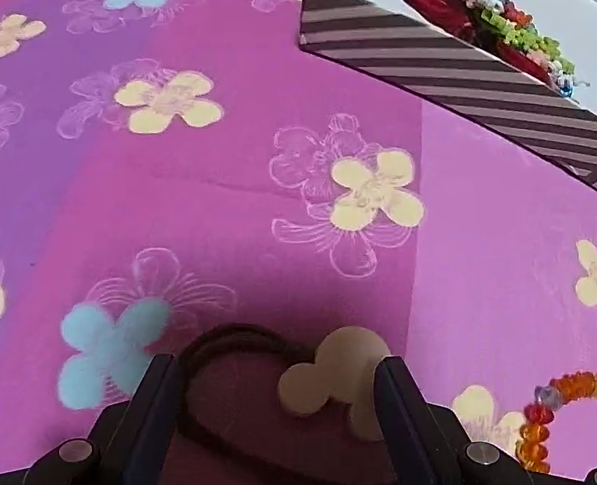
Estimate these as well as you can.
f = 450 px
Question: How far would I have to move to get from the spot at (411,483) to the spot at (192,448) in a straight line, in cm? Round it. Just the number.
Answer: 7

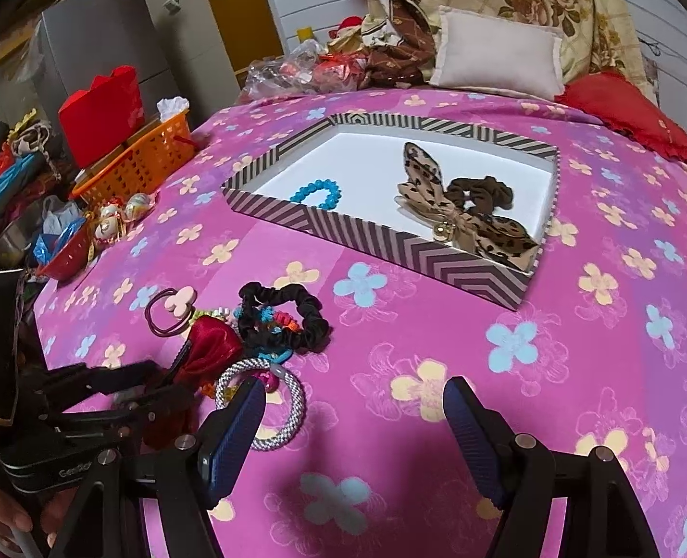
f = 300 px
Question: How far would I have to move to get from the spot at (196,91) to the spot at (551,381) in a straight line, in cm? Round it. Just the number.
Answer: 198

